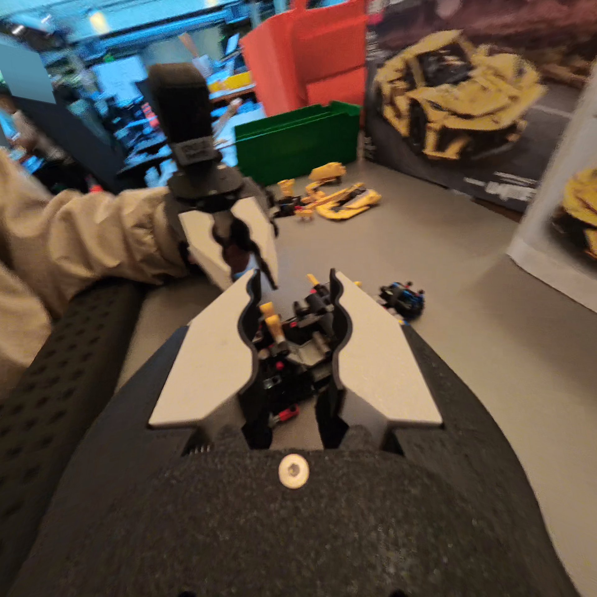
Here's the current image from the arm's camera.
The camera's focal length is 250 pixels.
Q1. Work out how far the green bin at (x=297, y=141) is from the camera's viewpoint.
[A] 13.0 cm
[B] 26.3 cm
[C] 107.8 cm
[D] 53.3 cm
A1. D

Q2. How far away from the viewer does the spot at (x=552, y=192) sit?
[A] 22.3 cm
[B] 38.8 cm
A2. A

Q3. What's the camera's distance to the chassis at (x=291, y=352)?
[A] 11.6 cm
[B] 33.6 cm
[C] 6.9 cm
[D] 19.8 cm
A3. D

